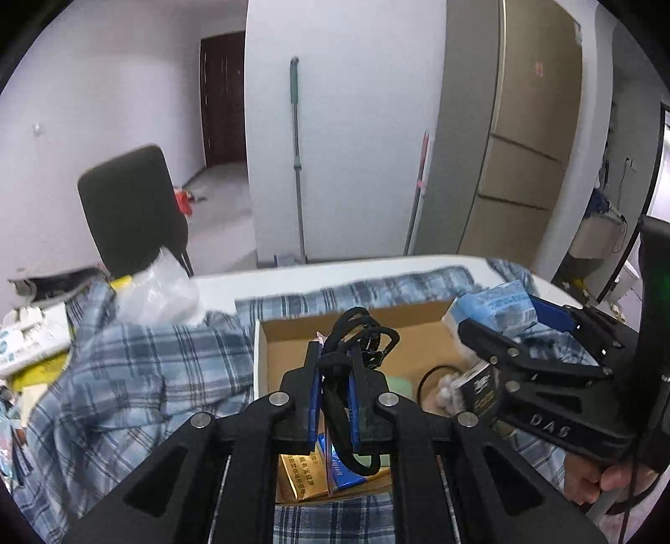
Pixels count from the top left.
Operator: Find the distance between the spot at 252,399 and the camera.
Robot: About 0.235 metres
Operator: is the spot at 462,220 further away than 0.4 metres from cam
Reply YES or NO.
Robot: YES
Operator: Is the spot at 458,270 nearer the camera than the spot at 457,421, or is it the reverse?
Robot: The spot at 457,421
Operator: Let me know the depth of the spot at 298,339.
Robot: About 0.289 metres
Operator: distance the spot at 462,220 and the spot at 458,270
Robot: About 0.701 metres
Operator: The spot at 410,113 or the spot at 501,363: which one is farther away from the camera?
Robot: The spot at 410,113
Operator: Estimate the distance that separates the spot at 410,113 and the spot at 252,399.
Robot: About 1.335 metres
